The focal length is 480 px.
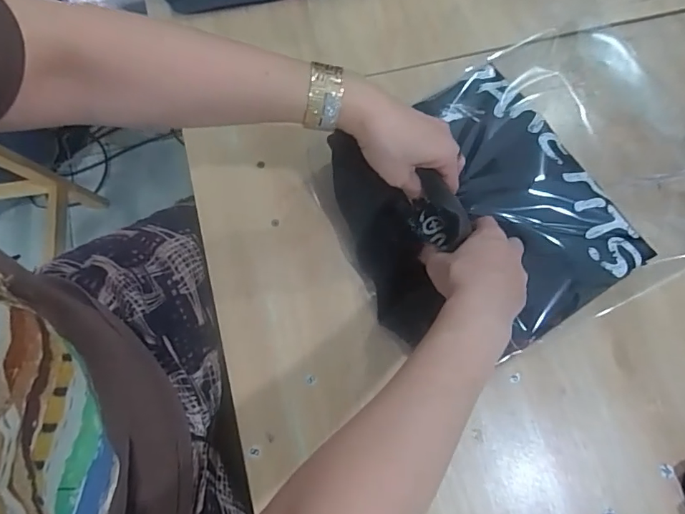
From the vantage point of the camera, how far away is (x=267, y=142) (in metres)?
0.503

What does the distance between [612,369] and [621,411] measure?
3.7cm

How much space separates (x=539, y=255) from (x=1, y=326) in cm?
41.0

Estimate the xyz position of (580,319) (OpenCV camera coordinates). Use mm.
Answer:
(221, 58, 440)

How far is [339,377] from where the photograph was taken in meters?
0.427

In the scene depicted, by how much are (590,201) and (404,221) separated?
0.185 meters

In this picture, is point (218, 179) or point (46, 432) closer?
point (46, 432)

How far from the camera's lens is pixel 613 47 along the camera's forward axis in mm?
545

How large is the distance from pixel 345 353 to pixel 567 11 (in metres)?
0.476

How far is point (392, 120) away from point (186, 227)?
0.236 m

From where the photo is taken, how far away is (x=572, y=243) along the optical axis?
17.70 inches

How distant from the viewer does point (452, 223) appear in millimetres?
428

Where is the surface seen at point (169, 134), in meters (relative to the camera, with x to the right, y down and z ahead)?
(-0.486, -0.343, 1.353)

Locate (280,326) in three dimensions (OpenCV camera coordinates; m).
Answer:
(-0.058, 0.065, 0.446)

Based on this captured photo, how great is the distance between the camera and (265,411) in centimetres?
41.7

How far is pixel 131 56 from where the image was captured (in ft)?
0.986

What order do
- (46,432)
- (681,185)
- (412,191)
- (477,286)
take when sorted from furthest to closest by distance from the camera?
1. (681,185)
2. (412,191)
3. (477,286)
4. (46,432)

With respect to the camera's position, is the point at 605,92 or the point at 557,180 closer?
the point at 557,180

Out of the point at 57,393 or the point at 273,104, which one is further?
the point at 273,104

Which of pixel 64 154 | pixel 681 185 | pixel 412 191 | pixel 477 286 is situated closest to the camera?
pixel 477 286

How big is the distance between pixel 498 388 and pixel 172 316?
304mm

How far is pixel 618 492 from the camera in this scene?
0.400 m

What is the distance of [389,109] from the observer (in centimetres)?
37.2
